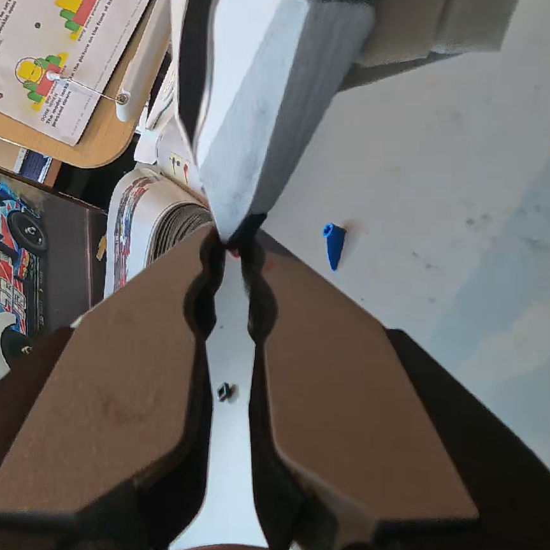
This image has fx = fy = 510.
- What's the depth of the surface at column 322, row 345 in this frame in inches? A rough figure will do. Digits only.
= 4
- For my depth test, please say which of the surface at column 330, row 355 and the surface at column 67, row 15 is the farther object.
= surface at column 67, row 15
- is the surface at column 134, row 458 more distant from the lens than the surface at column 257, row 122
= No.
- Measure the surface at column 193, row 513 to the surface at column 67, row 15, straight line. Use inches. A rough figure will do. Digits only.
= 23
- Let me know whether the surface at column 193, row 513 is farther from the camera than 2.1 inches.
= Yes.
